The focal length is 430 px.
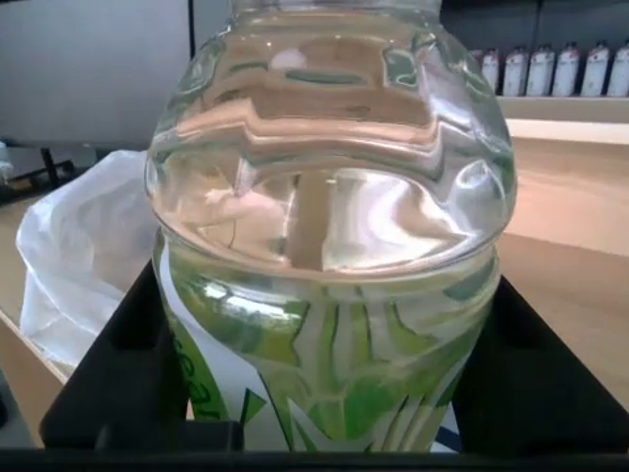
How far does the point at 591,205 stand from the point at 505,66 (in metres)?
1.648

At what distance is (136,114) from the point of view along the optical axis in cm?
78.5

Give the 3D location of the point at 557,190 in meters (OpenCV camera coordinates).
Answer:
(0.303, -0.057, 0.558)

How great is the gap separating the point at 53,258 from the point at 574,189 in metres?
0.640

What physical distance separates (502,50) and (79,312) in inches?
83.96

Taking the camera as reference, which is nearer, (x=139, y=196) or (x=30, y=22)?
(x=139, y=196)

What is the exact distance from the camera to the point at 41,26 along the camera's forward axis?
2.704 ft

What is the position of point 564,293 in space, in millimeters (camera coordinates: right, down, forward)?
(263, 61, 473)

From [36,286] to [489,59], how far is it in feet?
6.208

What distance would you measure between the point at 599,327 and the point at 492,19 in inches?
77.13

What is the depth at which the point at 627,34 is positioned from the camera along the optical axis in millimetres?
1769

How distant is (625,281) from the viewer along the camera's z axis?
488 millimetres

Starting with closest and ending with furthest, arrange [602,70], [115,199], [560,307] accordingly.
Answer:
[560,307], [115,199], [602,70]

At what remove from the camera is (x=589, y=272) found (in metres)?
0.508

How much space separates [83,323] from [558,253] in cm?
55.7

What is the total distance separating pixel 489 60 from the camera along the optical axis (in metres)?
1.825

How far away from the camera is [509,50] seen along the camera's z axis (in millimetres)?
1998

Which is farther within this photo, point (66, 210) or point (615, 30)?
point (615, 30)

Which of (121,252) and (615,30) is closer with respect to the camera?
(121,252)

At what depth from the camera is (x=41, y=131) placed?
0.907m

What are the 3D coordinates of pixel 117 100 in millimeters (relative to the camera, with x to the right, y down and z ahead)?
(-381, -262, 799)

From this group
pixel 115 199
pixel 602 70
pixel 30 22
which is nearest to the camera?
pixel 115 199

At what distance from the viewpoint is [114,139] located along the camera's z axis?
0.823 metres
